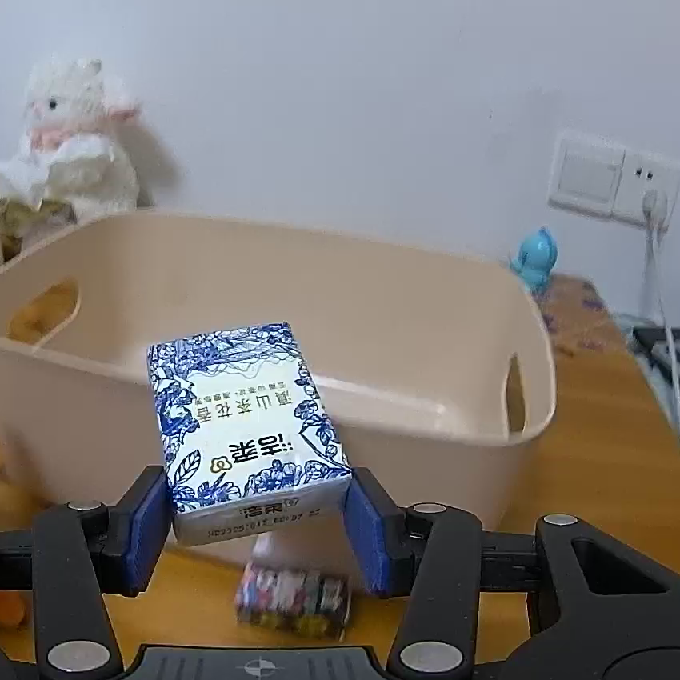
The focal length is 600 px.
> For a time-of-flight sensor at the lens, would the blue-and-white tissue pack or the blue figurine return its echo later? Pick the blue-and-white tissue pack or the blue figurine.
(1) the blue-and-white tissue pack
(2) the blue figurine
(2)
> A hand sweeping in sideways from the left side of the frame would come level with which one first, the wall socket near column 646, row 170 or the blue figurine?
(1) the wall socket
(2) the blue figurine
(2)
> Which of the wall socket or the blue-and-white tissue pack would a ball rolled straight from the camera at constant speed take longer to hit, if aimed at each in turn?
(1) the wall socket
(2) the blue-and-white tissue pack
(1)
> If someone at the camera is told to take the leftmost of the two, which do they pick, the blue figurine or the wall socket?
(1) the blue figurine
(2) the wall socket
(1)
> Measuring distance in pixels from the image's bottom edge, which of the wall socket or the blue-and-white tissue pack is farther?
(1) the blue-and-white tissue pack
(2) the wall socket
(2)
